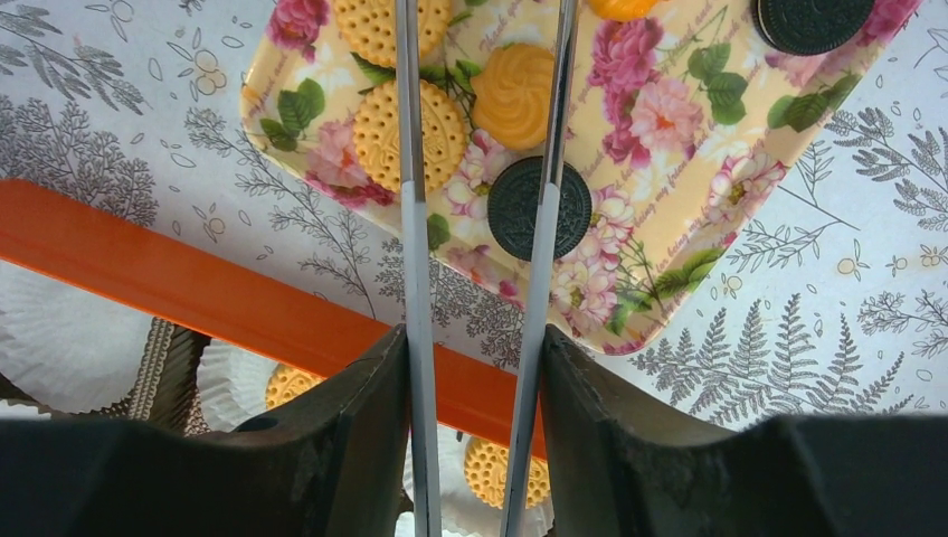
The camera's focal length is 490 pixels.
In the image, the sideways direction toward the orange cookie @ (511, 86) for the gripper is right.
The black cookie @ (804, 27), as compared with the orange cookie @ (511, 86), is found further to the right in the image.
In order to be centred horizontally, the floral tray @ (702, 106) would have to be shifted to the left.
